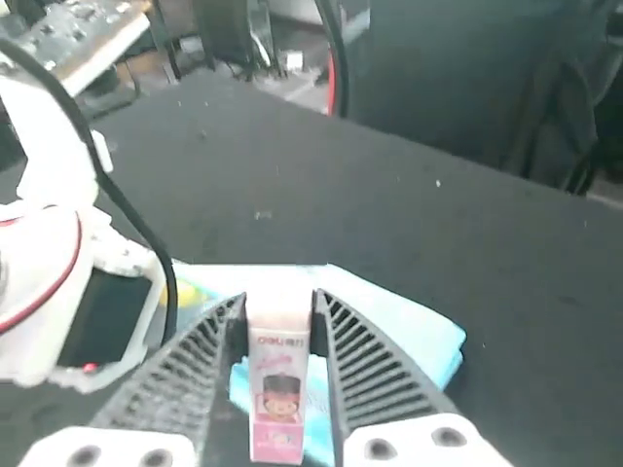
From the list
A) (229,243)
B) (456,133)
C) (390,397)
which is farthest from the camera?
(456,133)

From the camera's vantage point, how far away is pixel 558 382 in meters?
0.295

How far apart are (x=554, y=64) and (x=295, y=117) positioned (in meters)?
0.344

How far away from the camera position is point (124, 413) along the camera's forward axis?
8.1 centimetres

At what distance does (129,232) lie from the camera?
43.8 cm

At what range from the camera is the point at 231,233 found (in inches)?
16.61

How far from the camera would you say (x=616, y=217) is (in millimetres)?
384

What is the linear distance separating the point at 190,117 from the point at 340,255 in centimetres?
30.6

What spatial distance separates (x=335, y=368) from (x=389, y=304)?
0.239m

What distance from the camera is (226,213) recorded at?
441 millimetres

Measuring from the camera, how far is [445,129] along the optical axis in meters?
0.697

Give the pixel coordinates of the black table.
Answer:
[389, 213]

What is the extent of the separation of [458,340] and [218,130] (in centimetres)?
37.4

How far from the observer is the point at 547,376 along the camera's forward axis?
299 millimetres

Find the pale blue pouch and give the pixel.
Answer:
[409, 337]

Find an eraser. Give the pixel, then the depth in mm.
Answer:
[277, 389], 132 mm

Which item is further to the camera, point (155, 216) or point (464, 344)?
point (155, 216)

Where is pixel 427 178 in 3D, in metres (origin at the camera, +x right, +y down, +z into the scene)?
(0.122, -0.049, 0.444)

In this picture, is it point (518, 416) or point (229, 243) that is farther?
point (229, 243)

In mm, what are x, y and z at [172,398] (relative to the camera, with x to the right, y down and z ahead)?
(-26, 33, 86)
